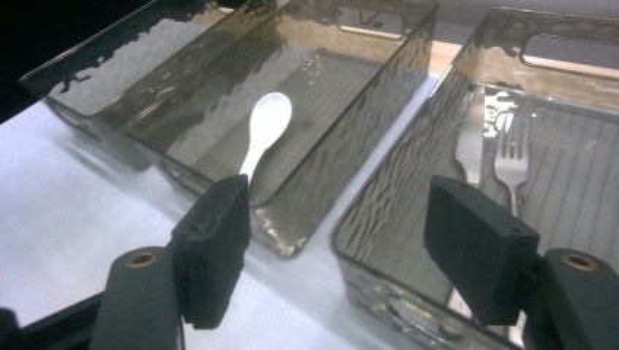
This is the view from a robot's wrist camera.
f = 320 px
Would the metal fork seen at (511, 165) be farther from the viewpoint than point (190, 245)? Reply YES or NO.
YES
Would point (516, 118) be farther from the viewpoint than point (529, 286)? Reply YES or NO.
YES
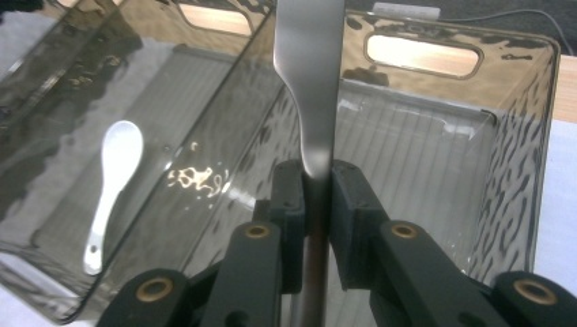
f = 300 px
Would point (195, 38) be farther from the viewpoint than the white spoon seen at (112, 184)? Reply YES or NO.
YES
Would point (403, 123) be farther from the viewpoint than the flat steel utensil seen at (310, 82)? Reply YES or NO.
YES
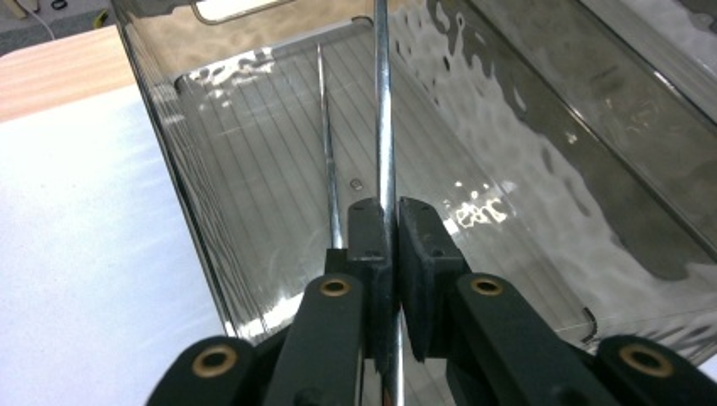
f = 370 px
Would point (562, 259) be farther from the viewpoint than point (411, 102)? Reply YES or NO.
NO
